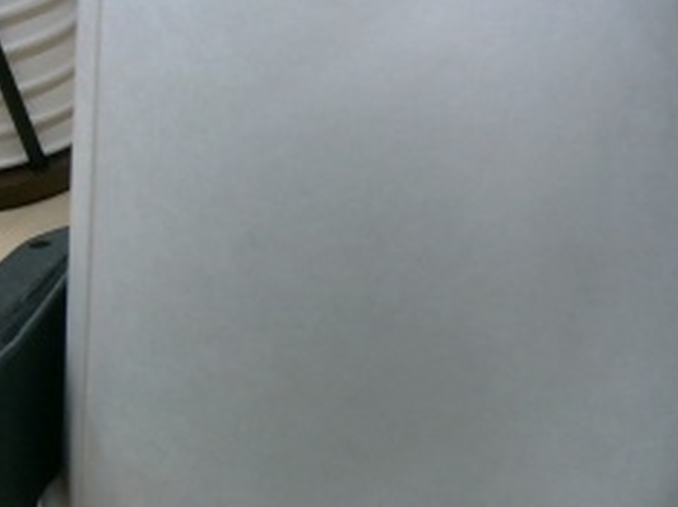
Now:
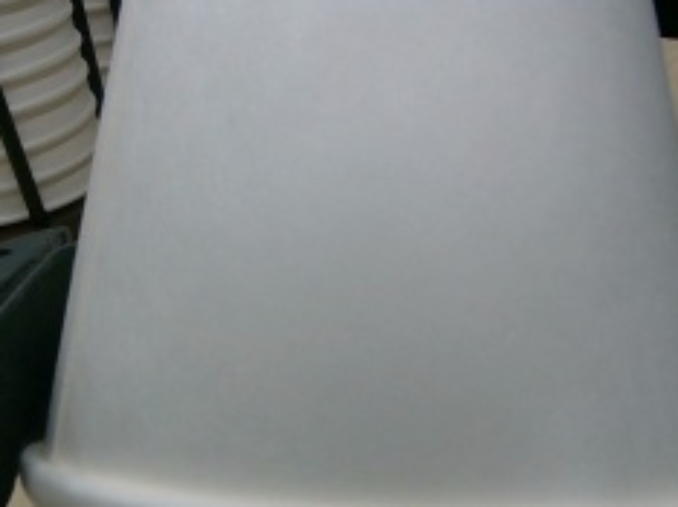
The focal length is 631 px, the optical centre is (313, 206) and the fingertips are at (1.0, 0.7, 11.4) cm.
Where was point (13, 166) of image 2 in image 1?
[9, 108]
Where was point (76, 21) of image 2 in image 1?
out of view
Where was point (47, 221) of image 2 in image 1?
[46, 164]
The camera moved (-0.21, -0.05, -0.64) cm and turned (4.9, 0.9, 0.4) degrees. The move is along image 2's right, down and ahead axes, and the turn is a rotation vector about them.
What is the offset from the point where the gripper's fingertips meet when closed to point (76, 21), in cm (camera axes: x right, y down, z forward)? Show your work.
Same point in image 1: out of view, so can't triangulate
Depth ~ 28.3 cm
Right of the camera = (x - centre x) * depth / focal length = (76 - 313) * 28.3 / 631 = -10.6 cm
Down from the camera = (y - centre y) * depth / focal length = (21 - 206) * 28.3 / 631 = -8.3 cm
Offset = (right, down, depth) - fingertips = (-10.6, -8.3, 28.3) - (1.0, 0.7, 11.4) = (-11.6, -9.0, 16.9) cm
Would the fingertips close on that exact spot? no
